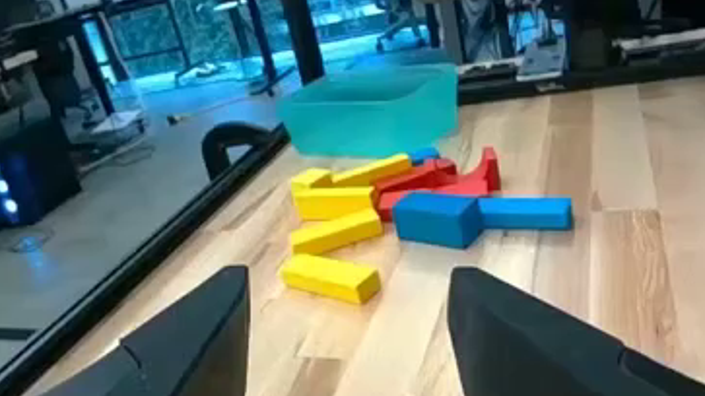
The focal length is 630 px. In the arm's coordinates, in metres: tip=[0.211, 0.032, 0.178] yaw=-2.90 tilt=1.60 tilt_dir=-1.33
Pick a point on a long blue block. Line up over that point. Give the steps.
Long blue block: pixel (509, 212)
Going straight down, the gripper lands: below the image
Offset right in the image ~ 0.117 m
Offset up in the image ~ 0.341 m
Image right, in the arm's axes = (cos(yaw), sin(yaw)) = (cos(-2.90), sin(-2.90)) = (-0.971, -0.239)
Image up, in the arm's axes = (-sin(yaw), cos(yaw)) = (0.239, -0.971)
Move = offset right * image right + offset up * image up = 0.117 * (-0.971, -0.239) + 0.341 * (0.239, -0.971) = (-0.032, -0.359) m
Target = tip + move = (0.211, 0.032) + (-0.032, -0.359) = (0.179, -0.327) m
Distance to move = sqrt((-0.032)**2 + (-0.359)**2) = 0.360 m
Lined up to begin with (within 0.02 m)? 0.360 >= 0.02, so no
